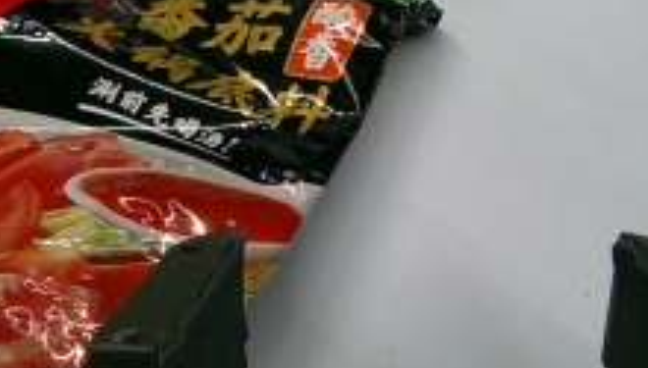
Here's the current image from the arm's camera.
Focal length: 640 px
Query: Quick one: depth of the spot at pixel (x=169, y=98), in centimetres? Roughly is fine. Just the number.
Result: 17
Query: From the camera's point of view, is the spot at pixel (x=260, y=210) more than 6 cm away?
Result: yes
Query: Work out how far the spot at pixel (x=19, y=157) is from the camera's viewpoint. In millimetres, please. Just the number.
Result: 151
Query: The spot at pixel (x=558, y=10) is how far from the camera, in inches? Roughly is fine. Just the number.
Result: 10
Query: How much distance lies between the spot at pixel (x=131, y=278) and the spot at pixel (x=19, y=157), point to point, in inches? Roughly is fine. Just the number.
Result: 2
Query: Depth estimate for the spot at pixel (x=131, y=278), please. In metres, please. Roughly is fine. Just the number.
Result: 0.13
